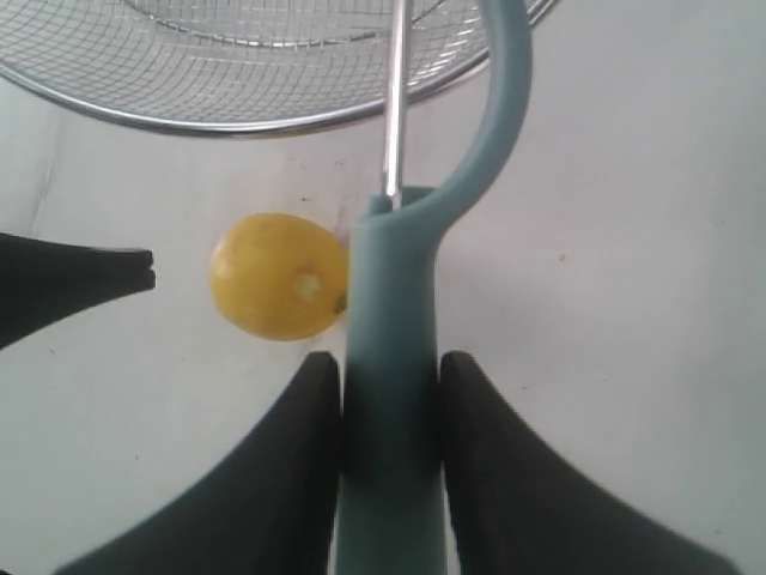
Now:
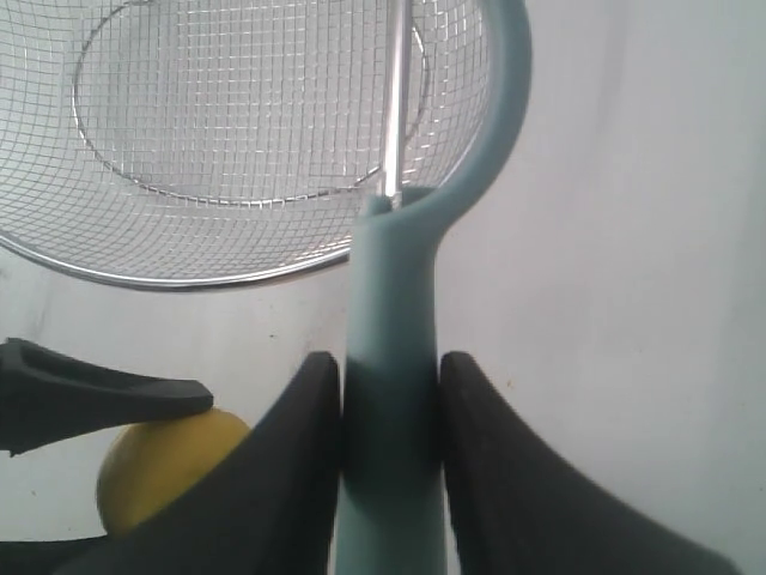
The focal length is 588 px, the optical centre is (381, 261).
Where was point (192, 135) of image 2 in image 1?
out of view
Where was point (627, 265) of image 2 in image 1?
[717, 129]
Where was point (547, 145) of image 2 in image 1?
out of view
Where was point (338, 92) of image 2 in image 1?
out of view
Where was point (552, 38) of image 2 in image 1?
out of view
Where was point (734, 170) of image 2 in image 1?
out of view
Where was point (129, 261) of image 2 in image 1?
[151, 103]
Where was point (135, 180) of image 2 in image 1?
[151, 15]
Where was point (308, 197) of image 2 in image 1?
[351, 39]
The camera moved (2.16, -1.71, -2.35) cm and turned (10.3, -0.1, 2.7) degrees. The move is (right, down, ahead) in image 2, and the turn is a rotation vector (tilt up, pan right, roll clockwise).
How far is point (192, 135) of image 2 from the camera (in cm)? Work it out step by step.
In image 1: out of view, so can't triangulate
Estimated depth ≈ 33.1 cm
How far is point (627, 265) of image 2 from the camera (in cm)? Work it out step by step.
In image 1: (717, 129)
Lens distortion: small
With the camera's turn undone = (717, 129) rotated by (-10.3, 0.1, -2.7) degrees = (706, 222)
Disparity in x = 706 − 627 = 79 px
Pixels from centre = 706 − 381 = 325 px
Depth = (focal length × move right − pixels from centre × move ahead) ÷ disparity = (588 × 2.16 − 325 × (-2.35)) ÷ 79 = (1270.08 − (-763.75)) ÷ 79 = 2033.83 ÷ 79 = 25.7 cm
